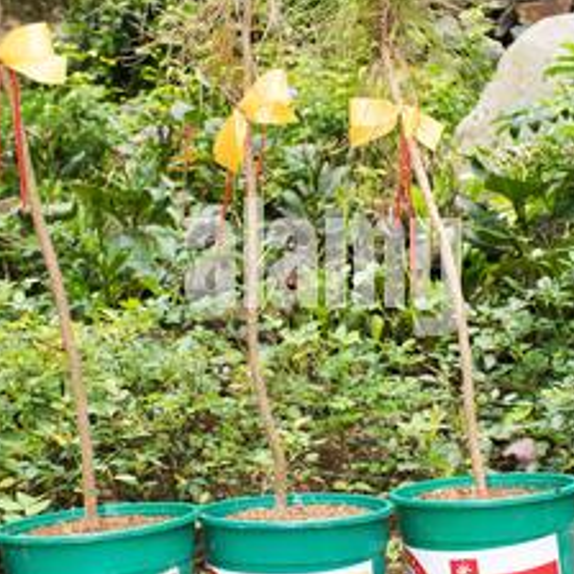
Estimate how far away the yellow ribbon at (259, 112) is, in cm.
197.2
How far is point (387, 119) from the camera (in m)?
2.080
